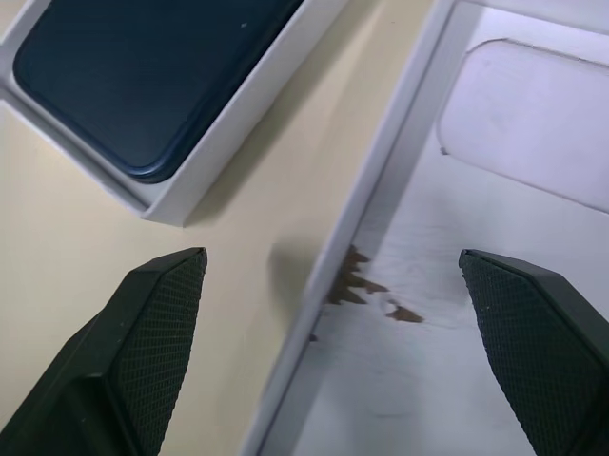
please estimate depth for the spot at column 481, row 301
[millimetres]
Around 92mm.

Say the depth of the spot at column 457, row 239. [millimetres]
116mm or so.

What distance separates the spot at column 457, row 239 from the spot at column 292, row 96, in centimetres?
Just about 7.5cm.

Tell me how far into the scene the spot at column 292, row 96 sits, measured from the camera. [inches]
Looks like 5.2in.

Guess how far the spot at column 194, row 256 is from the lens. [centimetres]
9.2cm from the camera.

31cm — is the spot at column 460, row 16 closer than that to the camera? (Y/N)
Y

